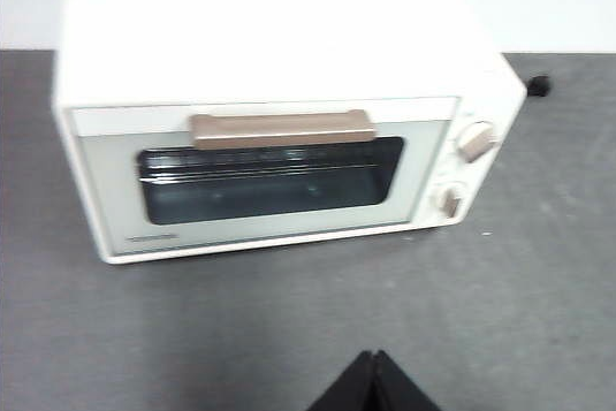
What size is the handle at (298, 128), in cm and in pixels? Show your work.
Physical size ≈ 13.3 cm
Endpoints: (191, 132), (373, 126)
Apparent size = √((373 − 191)² + (132 − 126)²) = 182 px
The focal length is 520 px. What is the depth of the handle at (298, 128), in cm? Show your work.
Depth = focal length × physical size / apparent size = 520 × 13.3 / 182 = 38.0 cm
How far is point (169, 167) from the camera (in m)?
0.409
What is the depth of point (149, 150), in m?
0.387
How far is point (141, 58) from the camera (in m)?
0.376
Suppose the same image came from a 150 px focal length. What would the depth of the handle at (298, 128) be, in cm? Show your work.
Depth = focal length × physical size / apparent size = 150 × 13.3 / 182 = 11.0 cm
